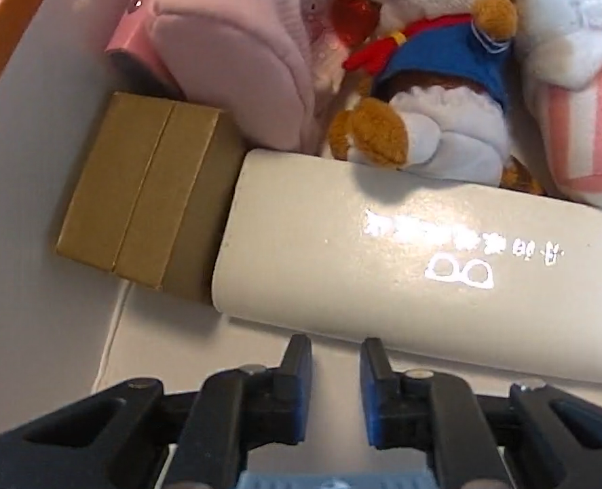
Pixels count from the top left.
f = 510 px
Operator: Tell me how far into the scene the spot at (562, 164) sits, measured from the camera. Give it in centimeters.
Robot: 16.9
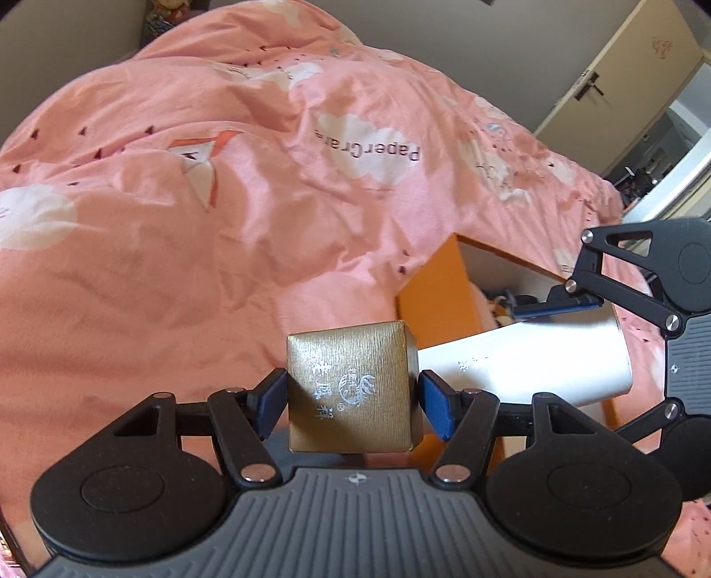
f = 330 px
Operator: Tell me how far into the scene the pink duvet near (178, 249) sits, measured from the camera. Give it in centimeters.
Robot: 25.2
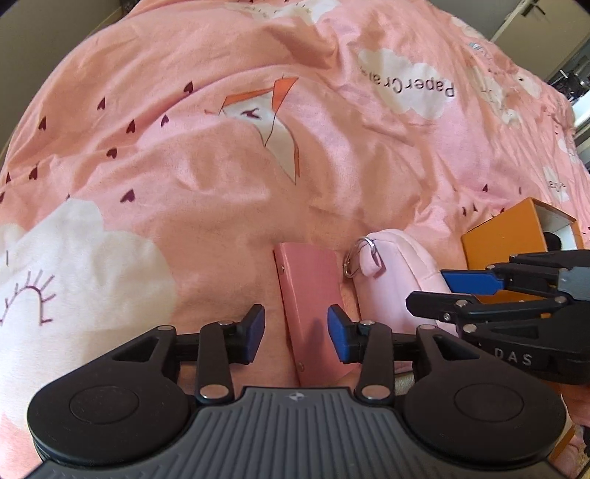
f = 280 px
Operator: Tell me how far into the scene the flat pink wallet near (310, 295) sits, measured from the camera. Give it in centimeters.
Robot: 19.0
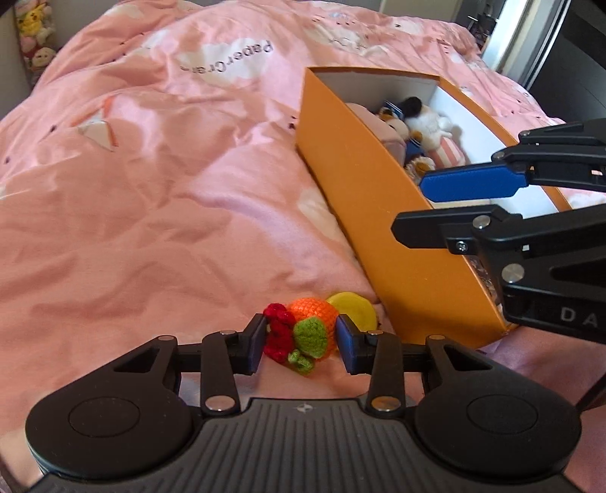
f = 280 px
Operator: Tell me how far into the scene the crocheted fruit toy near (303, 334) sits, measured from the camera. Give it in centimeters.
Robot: 14.0
